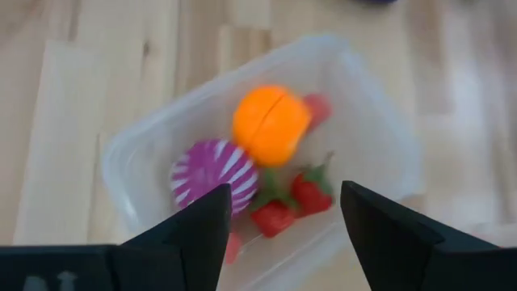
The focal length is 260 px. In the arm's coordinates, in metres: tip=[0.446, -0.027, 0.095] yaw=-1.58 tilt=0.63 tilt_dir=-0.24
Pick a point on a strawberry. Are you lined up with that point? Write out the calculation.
Strawberry: at (311, 188)
Where the gripper would land, going straight down: (260, 203)
Error right in the picture ≈ 0.035 m
Error up in the picture ≈ 0.009 m
Picture right, in the arm's axes = (cos(yaw), sin(yaw)) = (cos(-1.58), sin(-1.58)) = (-0.009, -1.000)
Picture up, in the arm's axes = (-sin(yaw), cos(yaw)) = (1.000, -0.009)
Move = error right * picture right + error up * picture up = 0.035 * (-0.009, -1.000) + 0.009 * (1.000, -0.009) = (0.009, -0.035) m
New position = tip + move = (0.446, -0.027) + (0.009, -0.035) = (0.455, -0.062) m
Distance to move = sqrt(0.009^2 + (-0.035)^2) = 0.036 m
Lined up (within 0.02 m)? 0.036 >= 0.02, so no
